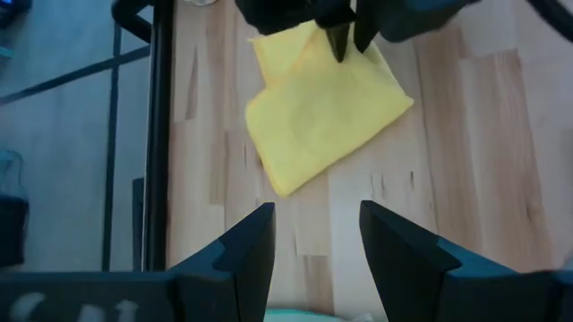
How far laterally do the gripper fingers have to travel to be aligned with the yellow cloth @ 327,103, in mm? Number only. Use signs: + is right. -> 28
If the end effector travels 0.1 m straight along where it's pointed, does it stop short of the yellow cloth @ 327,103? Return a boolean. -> true
